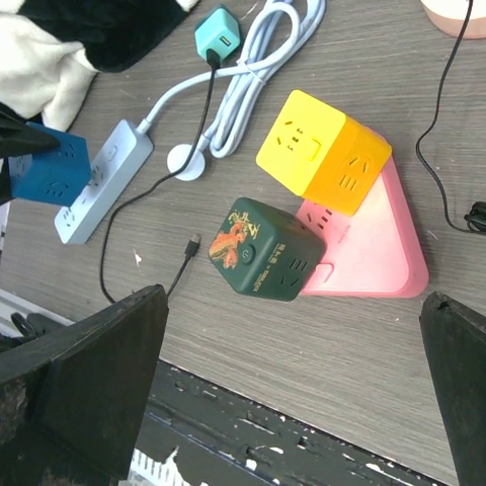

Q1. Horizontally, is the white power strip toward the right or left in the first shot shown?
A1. left

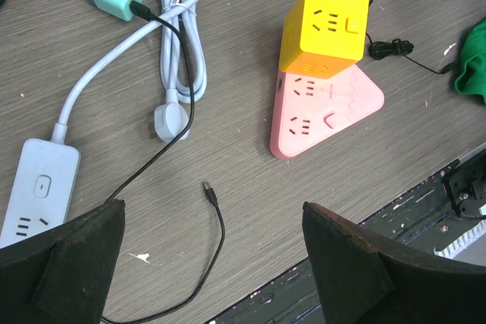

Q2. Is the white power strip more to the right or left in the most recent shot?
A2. left

